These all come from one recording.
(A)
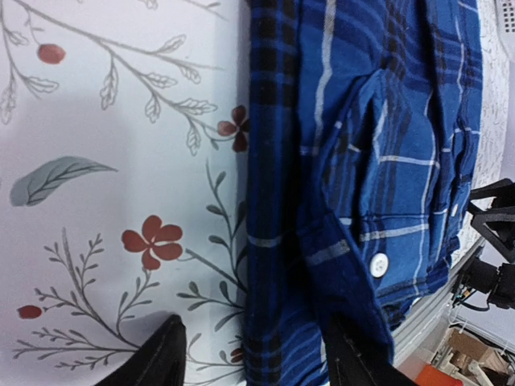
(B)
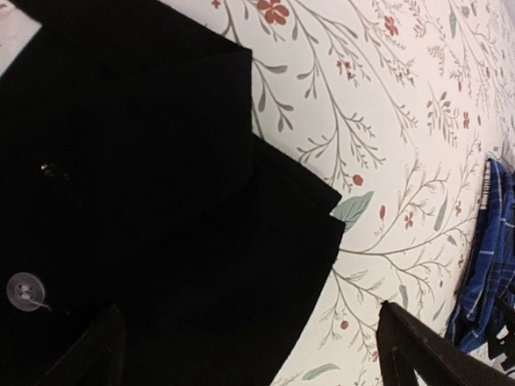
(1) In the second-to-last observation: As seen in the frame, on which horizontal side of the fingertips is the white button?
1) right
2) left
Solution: 1
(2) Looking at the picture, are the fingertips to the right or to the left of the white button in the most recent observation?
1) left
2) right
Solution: 2
